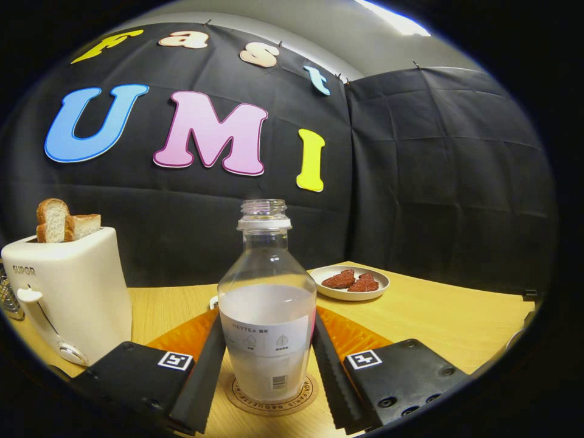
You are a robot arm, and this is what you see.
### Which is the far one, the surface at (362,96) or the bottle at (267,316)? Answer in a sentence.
Comparing the surface at (362,96) with the bottle at (267,316), the object at greater depth is the surface at (362,96).

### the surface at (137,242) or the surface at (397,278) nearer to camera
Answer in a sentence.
Between the surface at (137,242) and the surface at (397,278), the one that comes first in depth is the surface at (137,242).

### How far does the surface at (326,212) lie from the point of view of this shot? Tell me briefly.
The surface at (326,212) is at a depth of 84.6 cm.

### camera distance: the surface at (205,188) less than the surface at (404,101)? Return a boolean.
true

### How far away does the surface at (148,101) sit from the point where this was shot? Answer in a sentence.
The estimated depth of the surface at (148,101) from the camera is 33.8 cm.

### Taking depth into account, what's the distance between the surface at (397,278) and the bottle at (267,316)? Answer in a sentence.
The distance separating the surface at (397,278) and the bottle at (267,316) is roughly 55.3 cm.

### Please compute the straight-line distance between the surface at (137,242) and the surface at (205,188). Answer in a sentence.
The direct distance between the surface at (137,242) and the surface at (205,188) works out to 23.5 cm.

